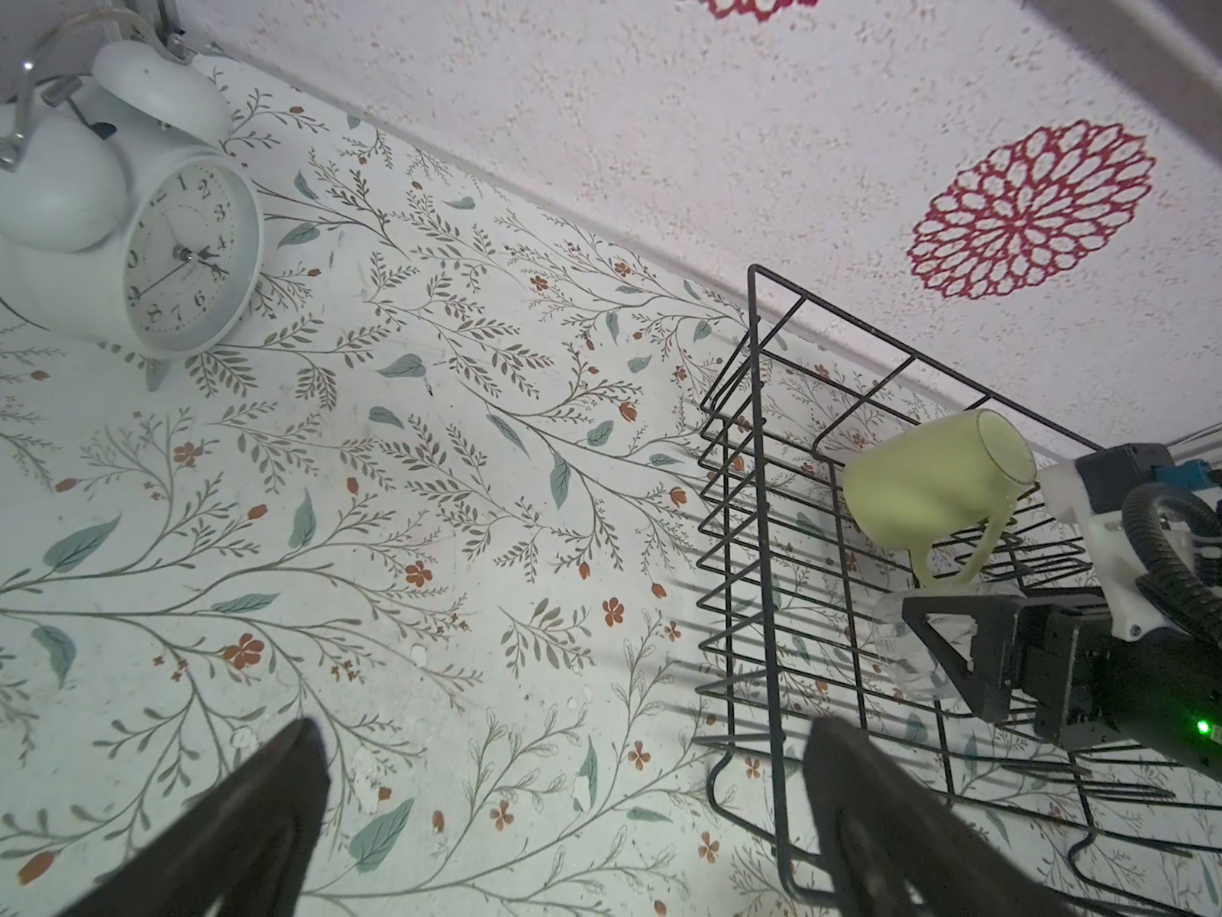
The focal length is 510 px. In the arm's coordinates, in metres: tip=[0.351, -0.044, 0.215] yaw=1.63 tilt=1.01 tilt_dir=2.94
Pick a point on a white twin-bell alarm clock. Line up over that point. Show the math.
White twin-bell alarm clock: at (114, 221)
Going straight down, the gripper lands at: (432, 746)
Error right in the image ≈ -0.158 m
Error up in the image ≈ 0.173 m
Image right, in the arm's axes = (cos(yaw), sin(yaw)) = (cos(1.63), sin(1.63)) = (-0.059, 0.998)
Image up, in the arm's axes = (-sin(yaw), cos(yaw)) = (-0.998, -0.059)
Move = error right · image right + error up · image up = -0.158 · (-0.059, 0.998) + 0.173 · (-0.998, -0.059) = (-0.163, -0.168) m
Goal = tip + move = (0.351, -0.044) + (-0.163, -0.168) = (0.188, -0.212) m
Length of the move = √((-0.163)² + (-0.168)²) = 0.234 m
Lined up before the move (within 0.02 m)? 0.234 ≥ 0.02, so no
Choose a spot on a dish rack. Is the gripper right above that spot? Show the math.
Dish rack: at (792, 415)
Going straight down, the gripper lands at: (432, 746)
Error right in the image ≈ 0.290 m
Error up in the image ≈ 0.248 m
Image right, in the arm's axes = (cos(yaw), sin(yaw)) = (cos(1.63), sin(1.63)) = (-0.059, 0.998)
Image up, in the arm's axes = (-sin(yaw), cos(yaw)) = (-0.998, -0.059)
Move = error right · image right + error up · image up = 0.290 · (-0.059, 0.998) + 0.248 · (-0.998, -0.059) = (-0.265, 0.275) m
Goal = tip + move = (0.351, -0.044) + (-0.265, 0.275) = (0.086, 0.231) m
Length of the move = √((-0.265)² + 0.275²) = 0.382 m
Lined up (within 0.02 m)? 0.382 ≥ 0.02, so no
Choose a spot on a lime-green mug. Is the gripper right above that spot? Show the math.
Lime-green mug: at (949, 472)
Going straight down, the gripper lands at: (432, 746)
Error right in the image ≈ 0.324 m
Error up in the image ≈ 0.156 m
Image right, in the arm's axes = (cos(yaw), sin(yaw)) = (cos(1.63), sin(1.63)) = (-0.059, 0.998)
Image up, in the arm's axes = (-sin(yaw), cos(yaw)) = (-0.998, -0.059)
Move = error right · image right + error up · image up = 0.324 · (-0.059, 0.998) + 0.156 · (-0.998, -0.059) = (-0.175, 0.314) m
Goal = tip + move = (0.351, -0.044) + (-0.175, 0.314) = (0.176, 0.270) m
Length of the move = √((-0.175)² + 0.314²) = 0.359 m
Lined up (within 0.02 m)? 0.359 ≥ 0.02, so no
